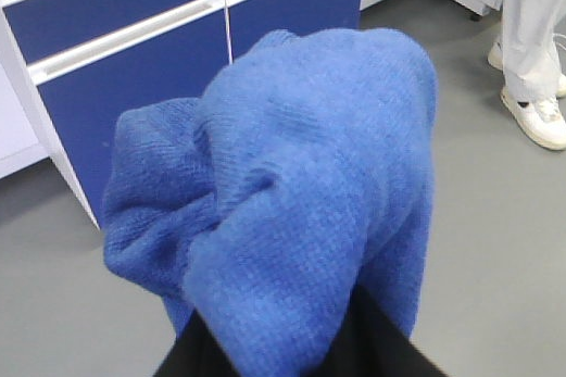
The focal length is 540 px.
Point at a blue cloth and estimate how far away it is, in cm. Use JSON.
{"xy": [284, 210], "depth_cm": 8.8}
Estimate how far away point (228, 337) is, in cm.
8.5
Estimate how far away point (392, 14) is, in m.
2.012
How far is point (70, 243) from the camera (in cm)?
134.0
